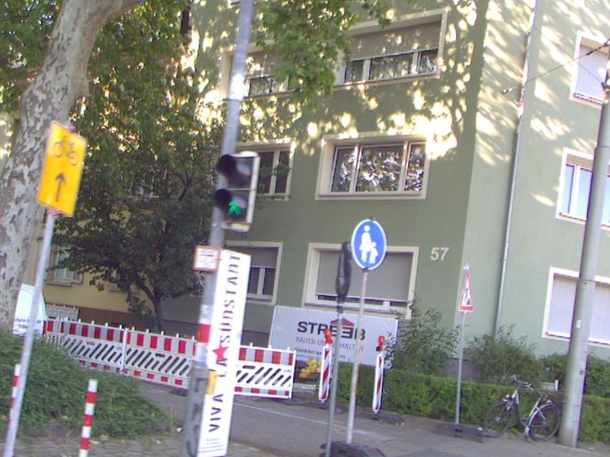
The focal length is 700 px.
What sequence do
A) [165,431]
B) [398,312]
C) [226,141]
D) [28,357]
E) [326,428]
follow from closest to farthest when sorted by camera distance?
1. [226,141]
2. [28,357]
3. [165,431]
4. [326,428]
5. [398,312]

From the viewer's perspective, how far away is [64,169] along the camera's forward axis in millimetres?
5468

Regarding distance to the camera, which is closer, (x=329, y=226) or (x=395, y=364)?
(x=395, y=364)

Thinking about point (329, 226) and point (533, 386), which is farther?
point (329, 226)

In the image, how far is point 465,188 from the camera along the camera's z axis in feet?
56.9

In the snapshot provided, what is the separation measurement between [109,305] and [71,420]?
16107 mm

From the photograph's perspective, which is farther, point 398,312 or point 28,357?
point 398,312

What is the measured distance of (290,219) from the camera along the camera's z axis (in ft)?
64.9

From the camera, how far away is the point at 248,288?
726cm

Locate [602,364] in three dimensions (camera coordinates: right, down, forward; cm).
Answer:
(632, 283, 1543)

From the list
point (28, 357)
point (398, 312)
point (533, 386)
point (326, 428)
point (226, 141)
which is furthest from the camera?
point (398, 312)

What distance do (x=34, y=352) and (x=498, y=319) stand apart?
11.7 m

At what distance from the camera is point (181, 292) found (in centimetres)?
2136

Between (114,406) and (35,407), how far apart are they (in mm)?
1249

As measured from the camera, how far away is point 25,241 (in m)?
9.41

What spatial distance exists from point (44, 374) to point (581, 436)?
10389mm

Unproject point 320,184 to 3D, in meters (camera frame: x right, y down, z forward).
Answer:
(0.39, -1.12, 19.49)

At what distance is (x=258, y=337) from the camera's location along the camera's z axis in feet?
64.4

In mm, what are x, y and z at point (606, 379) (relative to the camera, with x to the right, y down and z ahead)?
(6366, 3131, 15331)

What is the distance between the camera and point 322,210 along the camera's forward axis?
19260 millimetres

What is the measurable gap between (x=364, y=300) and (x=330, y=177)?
11.4ft

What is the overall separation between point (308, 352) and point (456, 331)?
14.0 ft

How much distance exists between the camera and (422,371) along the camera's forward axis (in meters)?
14.4
